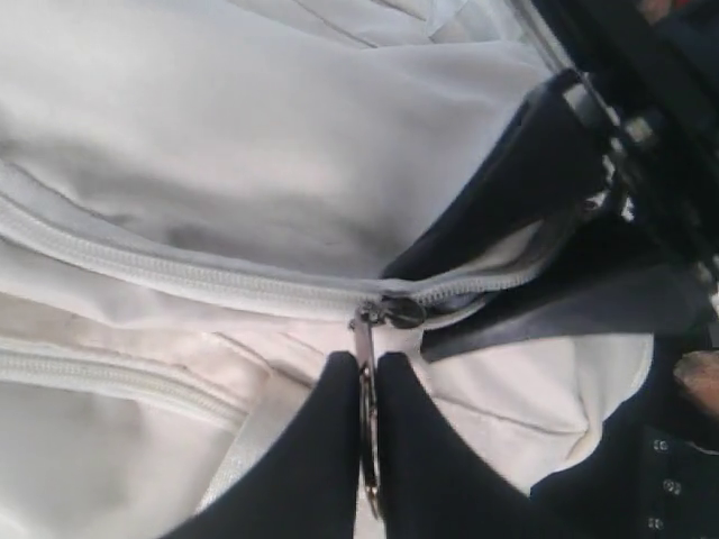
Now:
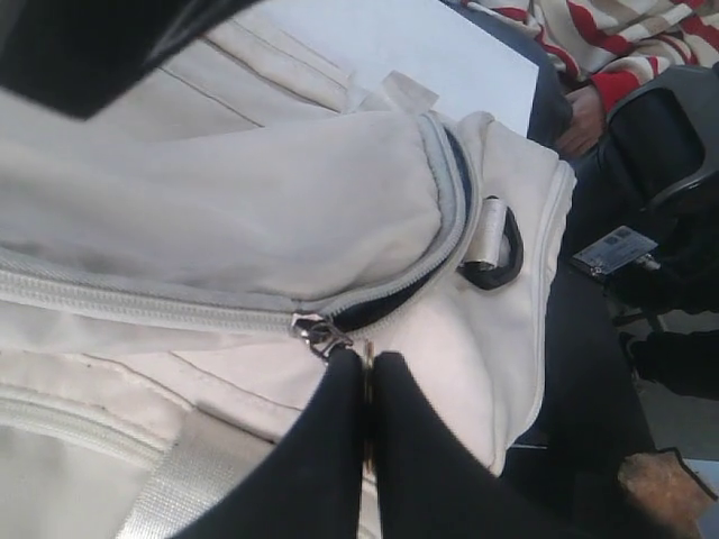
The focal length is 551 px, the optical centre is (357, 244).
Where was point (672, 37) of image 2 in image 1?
out of view
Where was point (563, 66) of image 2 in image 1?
out of view
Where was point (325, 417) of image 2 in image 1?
on the gripper
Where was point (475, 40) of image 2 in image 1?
out of view
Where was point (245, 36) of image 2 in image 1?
out of view
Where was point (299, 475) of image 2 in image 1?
on the gripper
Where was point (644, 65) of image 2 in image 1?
out of view
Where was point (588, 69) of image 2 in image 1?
out of view
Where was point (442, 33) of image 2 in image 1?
out of view
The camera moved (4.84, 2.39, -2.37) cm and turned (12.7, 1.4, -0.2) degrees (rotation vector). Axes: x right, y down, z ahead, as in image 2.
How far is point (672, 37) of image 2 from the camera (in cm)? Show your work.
Same point in image 1: out of view, so can't triangulate
Estimated depth ≈ 109.5 cm
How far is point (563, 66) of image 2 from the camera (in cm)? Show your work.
Same point in image 1: out of view, so can't triangulate
Estimated depth ≈ 107.6 cm
